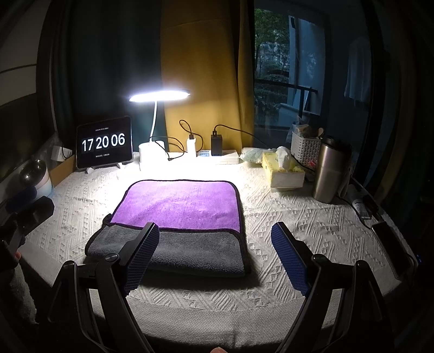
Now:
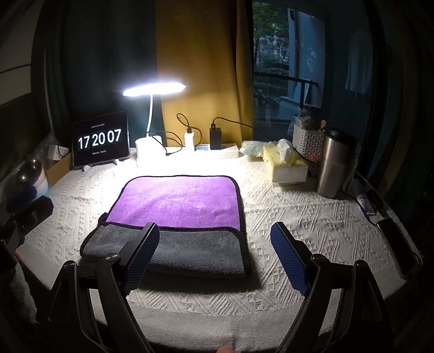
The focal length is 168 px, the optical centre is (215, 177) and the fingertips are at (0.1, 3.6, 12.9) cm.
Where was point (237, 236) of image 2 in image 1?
[237, 238]
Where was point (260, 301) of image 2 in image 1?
[259, 297]
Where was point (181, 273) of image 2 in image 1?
[184, 272]
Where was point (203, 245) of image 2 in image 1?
[205, 245]
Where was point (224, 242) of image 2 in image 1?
[225, 243]
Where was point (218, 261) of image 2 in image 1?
[220, 260]
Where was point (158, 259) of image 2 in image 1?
[162, 258]
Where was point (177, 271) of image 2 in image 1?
[180, 270]
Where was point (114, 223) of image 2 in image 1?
[119, 223]
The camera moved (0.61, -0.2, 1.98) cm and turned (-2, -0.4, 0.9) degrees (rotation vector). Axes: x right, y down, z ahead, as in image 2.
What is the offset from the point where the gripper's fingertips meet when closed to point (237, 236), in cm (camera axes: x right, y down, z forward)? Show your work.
In image 1: (237, 238)
Lens distortion: small
With the camera's turn undone = (237, 238) rotated by (2, 0.4, -0.9) degrees = (239, 231)
Parallax in y = 231 − 236 = -5 px, too small to triangulate
Depth by eye ≈ 27.0 cm
Right of the camera ≈ 3.8 cm
Down from the camera ≈ 10.1 cm
From the fingertips = (right, down, depth) − fingertips = (3.8, 10.1, 27.0) − (0.1, 3.6, 12.9) = (3.7, 6.5, 14.1) cm
If I closed now, would that point be between the fingertips? no
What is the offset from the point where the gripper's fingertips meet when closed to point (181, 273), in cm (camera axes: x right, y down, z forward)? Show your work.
In image 1: (184, 272)
Lens distortion: too large to triangulate
Depth by eye ≈ 21.1 cm
Right of the camera ≈ -4.9 cm
Down from the camera ≈ 14.0 cm
From the fingertips = (right, down, depth) − fingertips = (-4.9, 14.0, 21.1) − (0.1, 3.6, 12.9) = (-5.0, 10.4, 8.2) cm
If I closed now, would that point be between the fingertips? no
